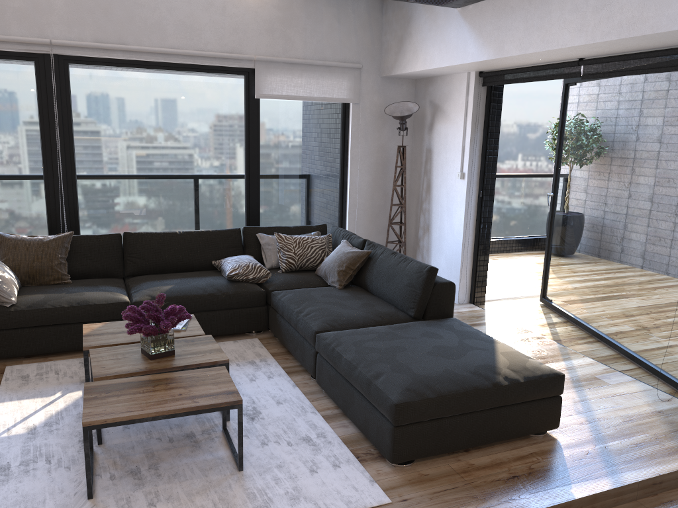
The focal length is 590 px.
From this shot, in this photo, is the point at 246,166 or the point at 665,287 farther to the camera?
the point at 246,166

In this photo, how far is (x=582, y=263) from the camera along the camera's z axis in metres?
4.89

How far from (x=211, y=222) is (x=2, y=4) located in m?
2.30

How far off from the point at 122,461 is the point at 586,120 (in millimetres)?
4264

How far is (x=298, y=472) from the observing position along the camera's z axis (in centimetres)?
266

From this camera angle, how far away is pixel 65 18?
15.0ft

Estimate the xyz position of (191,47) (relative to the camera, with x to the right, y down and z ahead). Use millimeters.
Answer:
(-1251, -1821, 4965)

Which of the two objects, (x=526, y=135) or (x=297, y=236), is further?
(x=526, y=135)

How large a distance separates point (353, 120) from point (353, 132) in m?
0.11

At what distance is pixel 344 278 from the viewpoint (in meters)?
4.42

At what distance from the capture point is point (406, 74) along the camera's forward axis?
5.38 meters

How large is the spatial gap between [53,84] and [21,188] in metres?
0.88

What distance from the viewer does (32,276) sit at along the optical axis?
419cm

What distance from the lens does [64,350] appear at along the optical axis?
12.9ft

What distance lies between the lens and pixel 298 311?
12.7 feet

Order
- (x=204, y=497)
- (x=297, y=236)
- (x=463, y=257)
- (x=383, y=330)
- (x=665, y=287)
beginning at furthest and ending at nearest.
(x=463, y=257)
(x=297, y=236)
(x=665, y=287)
(x=383, y=330)
(x=204, y=497)

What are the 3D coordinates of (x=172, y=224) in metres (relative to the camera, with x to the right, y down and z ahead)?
(-1.50, -0.35, 5.30)

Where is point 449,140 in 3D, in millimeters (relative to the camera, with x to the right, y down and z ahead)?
(1009, -1122, 5374)

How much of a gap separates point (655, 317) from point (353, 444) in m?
2.37

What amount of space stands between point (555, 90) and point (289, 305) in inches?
1606

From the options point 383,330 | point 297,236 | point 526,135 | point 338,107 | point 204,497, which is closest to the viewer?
point 204,497

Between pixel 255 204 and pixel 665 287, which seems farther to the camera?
pixel 255 204

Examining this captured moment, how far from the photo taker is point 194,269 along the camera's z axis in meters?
4.82
